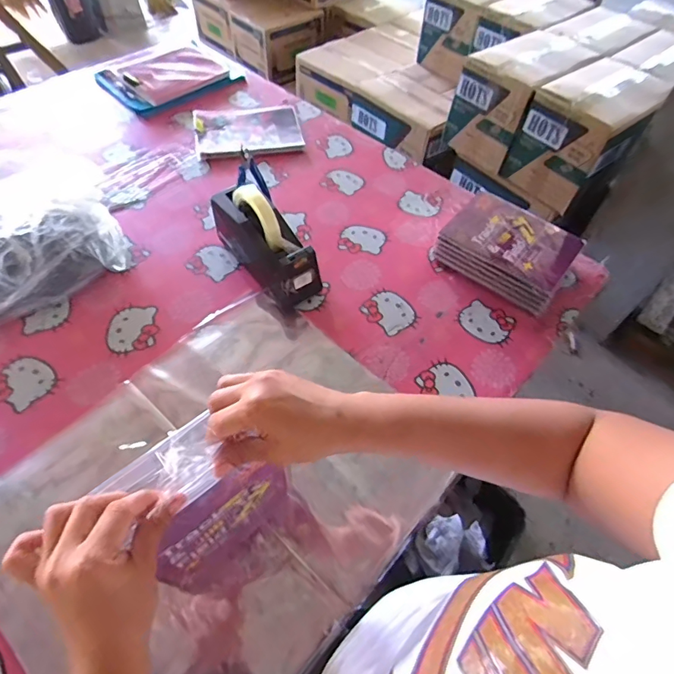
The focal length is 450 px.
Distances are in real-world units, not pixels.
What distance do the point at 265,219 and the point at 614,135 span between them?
1135mm

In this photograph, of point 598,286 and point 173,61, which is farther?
point 173,61

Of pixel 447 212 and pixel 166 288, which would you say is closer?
pixel 166 288

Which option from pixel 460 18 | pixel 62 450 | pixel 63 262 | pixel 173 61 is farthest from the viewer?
pixel 460 18

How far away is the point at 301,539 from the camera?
0.516 m

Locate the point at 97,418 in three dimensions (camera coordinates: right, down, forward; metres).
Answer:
(-0.310, 0.106, 0.579)

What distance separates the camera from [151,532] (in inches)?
12.32

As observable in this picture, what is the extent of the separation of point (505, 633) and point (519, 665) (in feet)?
0.053

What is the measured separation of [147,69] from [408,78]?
4.241ft

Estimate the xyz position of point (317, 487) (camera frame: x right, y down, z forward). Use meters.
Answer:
(-0.024, 0.184, 0.547)

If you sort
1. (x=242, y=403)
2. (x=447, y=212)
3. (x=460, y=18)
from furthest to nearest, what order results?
(x=460, y=18)
(x=447, y=212)
(x=242, y=403)

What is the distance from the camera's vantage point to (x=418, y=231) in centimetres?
80.4

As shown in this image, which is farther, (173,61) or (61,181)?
(173,61)

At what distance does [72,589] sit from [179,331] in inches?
16.98

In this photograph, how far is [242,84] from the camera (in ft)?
3.519

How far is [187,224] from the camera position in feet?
2.589

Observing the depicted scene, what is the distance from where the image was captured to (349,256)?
0.766 m

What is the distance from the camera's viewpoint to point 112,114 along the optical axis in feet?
3.156

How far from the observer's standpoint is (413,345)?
2.174 ft

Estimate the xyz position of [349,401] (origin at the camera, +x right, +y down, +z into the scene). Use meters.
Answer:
(0.010, 0.049, 0.337)

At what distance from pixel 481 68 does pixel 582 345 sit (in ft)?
3.318

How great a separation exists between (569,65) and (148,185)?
48.92 inches

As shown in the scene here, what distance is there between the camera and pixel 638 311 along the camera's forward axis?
5.213 ft
